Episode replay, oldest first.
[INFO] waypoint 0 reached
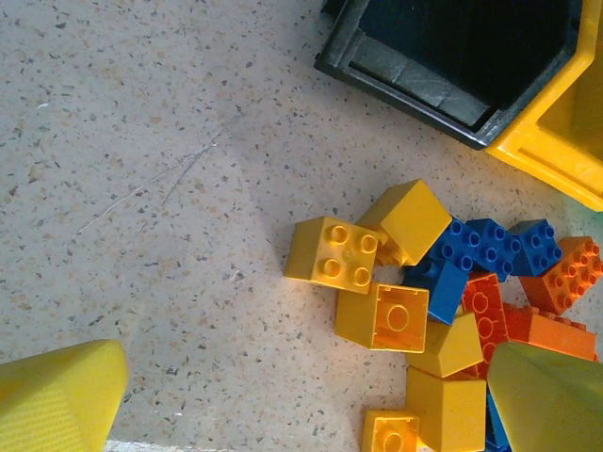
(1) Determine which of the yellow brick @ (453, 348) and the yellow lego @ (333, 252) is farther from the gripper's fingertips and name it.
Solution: the yellow brick
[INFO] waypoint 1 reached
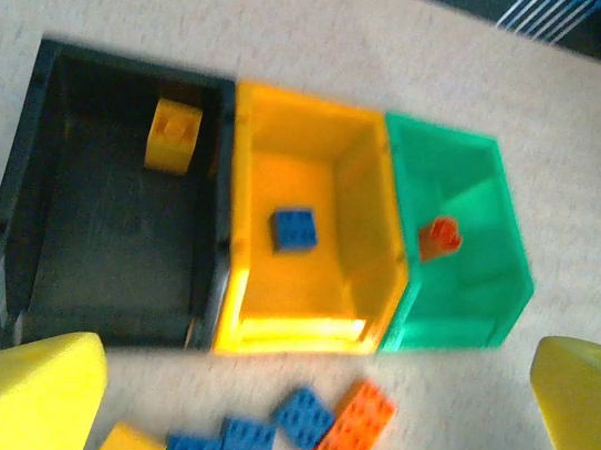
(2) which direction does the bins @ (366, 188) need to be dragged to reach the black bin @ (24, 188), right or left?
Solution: left
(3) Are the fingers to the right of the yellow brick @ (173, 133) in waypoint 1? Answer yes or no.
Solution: yes
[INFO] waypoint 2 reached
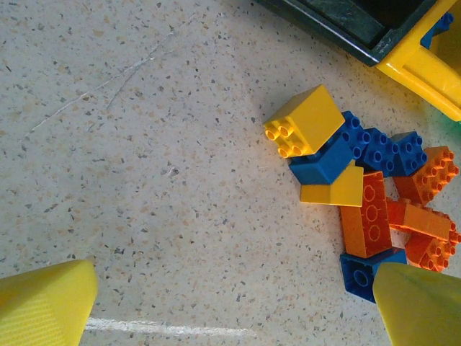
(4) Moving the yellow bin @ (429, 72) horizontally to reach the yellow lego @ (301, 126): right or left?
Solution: left
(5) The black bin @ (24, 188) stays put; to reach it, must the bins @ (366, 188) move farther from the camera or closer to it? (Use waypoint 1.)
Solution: closer
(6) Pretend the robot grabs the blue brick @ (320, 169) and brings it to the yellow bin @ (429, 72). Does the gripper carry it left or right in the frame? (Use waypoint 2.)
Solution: right
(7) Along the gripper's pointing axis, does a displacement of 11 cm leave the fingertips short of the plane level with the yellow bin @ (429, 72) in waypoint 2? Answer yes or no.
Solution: yes
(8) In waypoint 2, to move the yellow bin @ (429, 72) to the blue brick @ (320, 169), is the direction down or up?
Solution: down
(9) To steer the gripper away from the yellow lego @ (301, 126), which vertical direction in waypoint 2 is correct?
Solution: down
